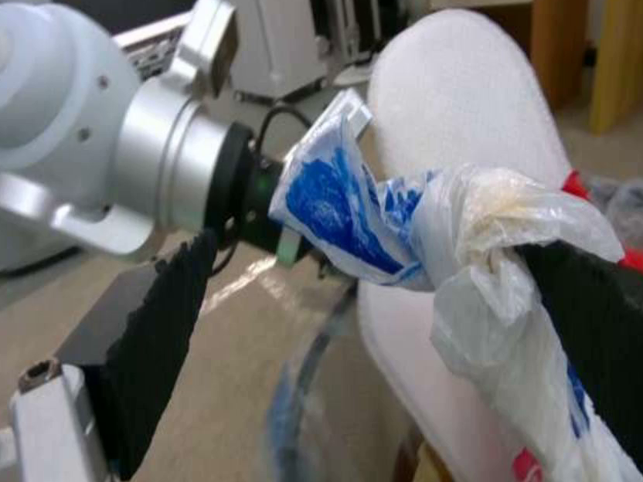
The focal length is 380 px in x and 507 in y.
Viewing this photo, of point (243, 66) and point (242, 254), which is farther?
point (243, 66)

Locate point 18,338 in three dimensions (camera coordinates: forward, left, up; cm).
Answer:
(98.5, 76.2, -18.5)

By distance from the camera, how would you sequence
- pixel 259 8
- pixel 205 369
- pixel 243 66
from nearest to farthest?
pixel 205 369, pixel 259 8, pixel 243 66

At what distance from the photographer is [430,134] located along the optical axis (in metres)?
0.254

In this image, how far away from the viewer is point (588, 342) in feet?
0.299

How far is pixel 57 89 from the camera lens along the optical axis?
214mm

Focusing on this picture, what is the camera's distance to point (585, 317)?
0.302ft

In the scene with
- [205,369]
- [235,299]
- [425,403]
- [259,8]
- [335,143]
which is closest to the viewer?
[335,143]

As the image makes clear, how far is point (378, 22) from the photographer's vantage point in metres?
2.165

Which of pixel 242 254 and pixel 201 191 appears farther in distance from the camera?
pixel 242 254

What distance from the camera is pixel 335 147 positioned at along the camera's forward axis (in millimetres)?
147

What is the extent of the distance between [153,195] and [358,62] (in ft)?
6.743

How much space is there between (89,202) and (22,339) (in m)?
0.980

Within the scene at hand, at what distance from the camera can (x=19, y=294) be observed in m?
1.164

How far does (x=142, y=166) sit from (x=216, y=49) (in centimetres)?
7.6

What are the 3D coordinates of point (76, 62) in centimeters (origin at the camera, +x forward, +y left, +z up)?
(21.9, 13.7, 7.5)

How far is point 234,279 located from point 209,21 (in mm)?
739

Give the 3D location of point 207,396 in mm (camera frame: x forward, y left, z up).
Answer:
(701, 208, -215)

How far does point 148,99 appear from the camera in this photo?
0.233 m

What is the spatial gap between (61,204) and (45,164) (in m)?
0.021

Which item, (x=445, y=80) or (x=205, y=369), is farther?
(x=205, y=369)

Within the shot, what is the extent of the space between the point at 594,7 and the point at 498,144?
4.282 feet

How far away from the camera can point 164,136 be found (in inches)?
8.96
